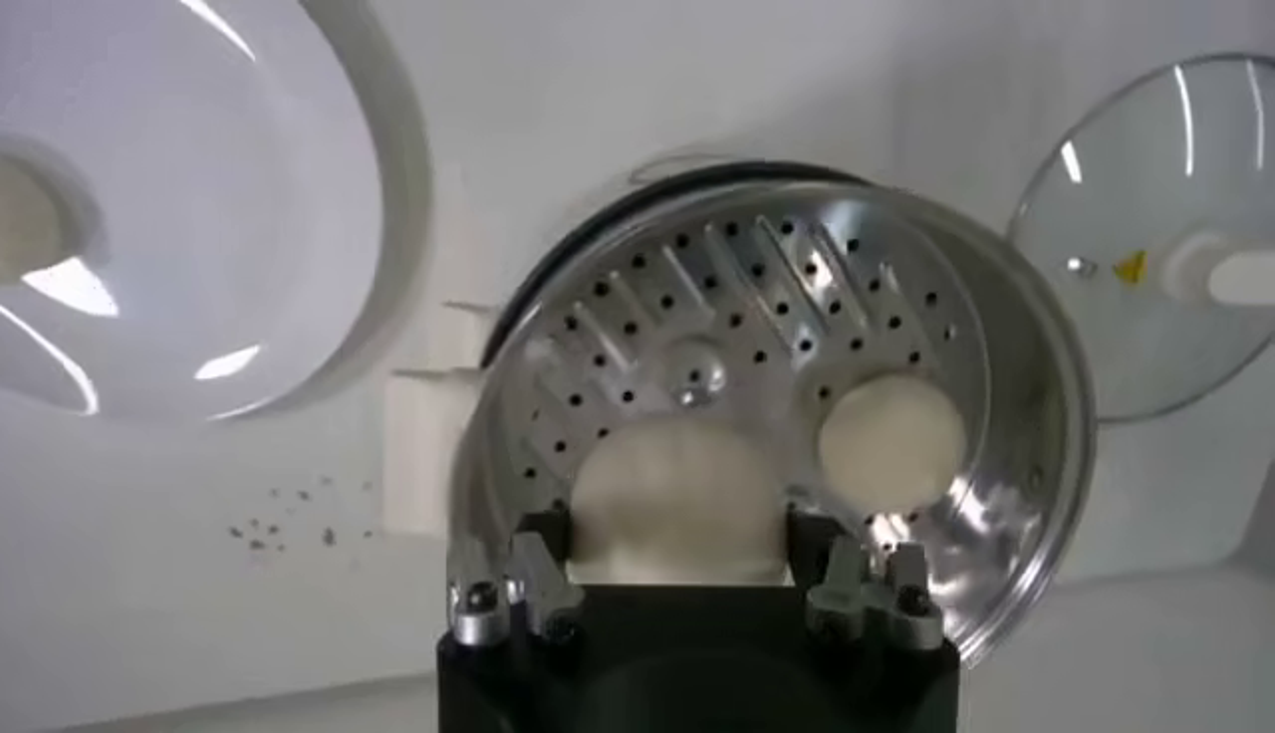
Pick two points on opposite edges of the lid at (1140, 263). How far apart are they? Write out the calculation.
Actual span ≈ 28.5 cm
Edge pixels: (1140, 78), (1140, 419)
Span in the image = 419 - 78 = 341 px
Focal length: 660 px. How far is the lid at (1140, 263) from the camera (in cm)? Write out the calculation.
Depth = focal length · actual span / span in the image = 660 · 28.5 / 341 = 55.2 cm
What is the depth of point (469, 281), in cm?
46.0
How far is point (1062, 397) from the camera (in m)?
0.30
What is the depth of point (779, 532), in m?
0.23
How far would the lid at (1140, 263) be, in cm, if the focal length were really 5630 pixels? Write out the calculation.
Depth = focal length · actual span / span in the image = 5630 · 28.5 / 341 = 470.5 cm
